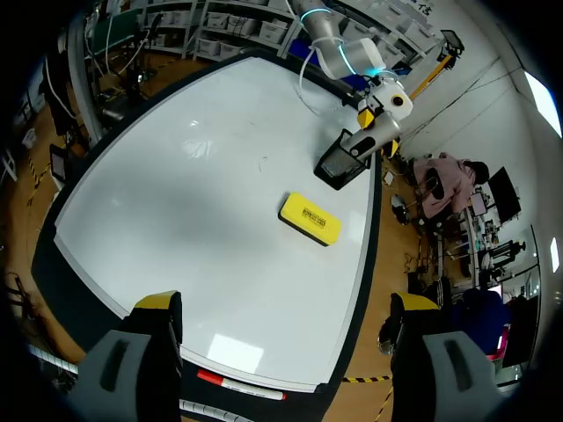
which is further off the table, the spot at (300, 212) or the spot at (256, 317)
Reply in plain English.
The spot at (300, 212) is higher.

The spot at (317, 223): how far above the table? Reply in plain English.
It's 2.3 cm up.

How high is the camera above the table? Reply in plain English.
It's 27.6 cm up.

